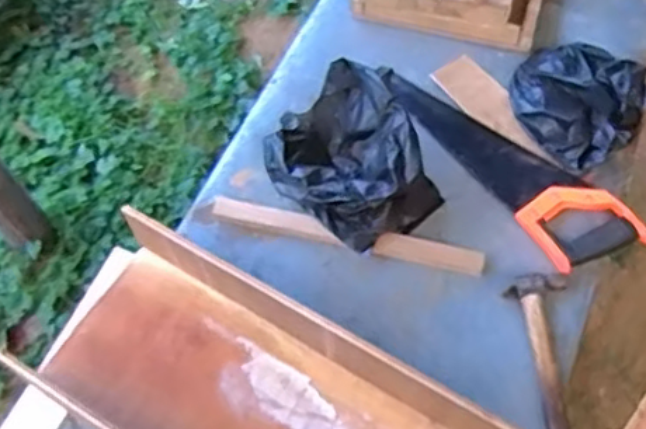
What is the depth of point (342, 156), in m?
0.945
